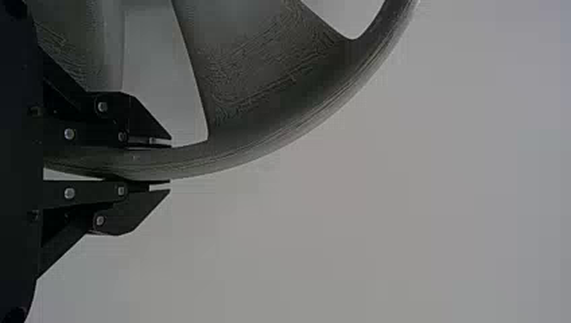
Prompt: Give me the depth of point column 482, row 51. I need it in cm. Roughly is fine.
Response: 23 cm.

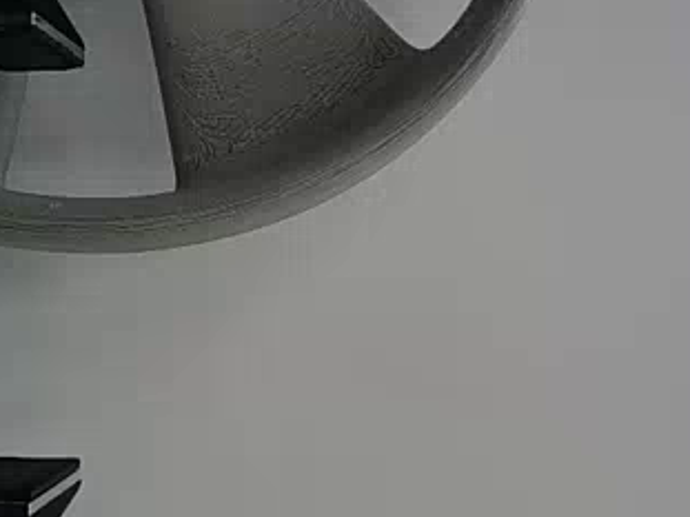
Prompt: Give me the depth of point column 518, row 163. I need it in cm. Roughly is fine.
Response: 24 cm.

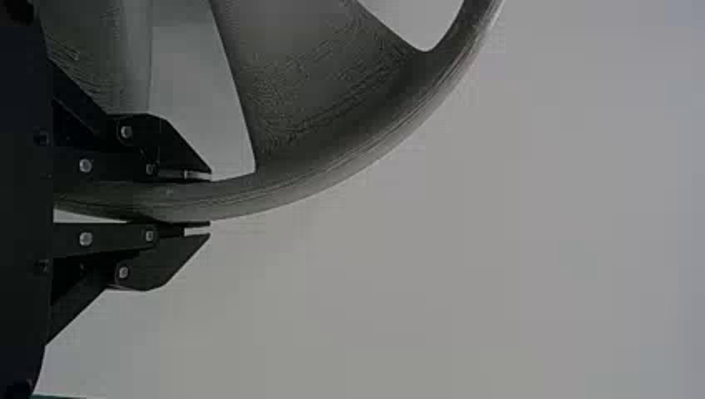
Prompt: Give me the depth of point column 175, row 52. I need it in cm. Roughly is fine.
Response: 24 cm.

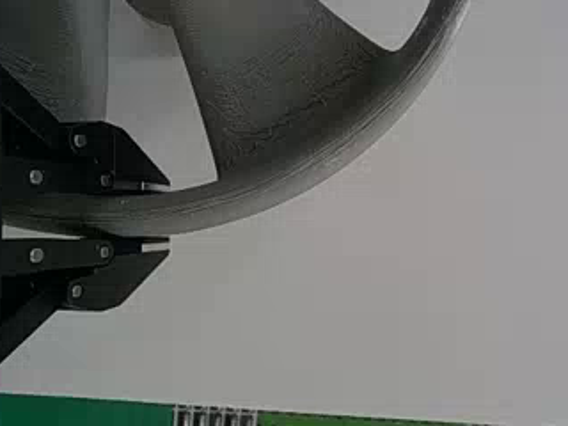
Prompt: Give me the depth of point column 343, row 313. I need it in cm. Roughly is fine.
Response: 30 cm.

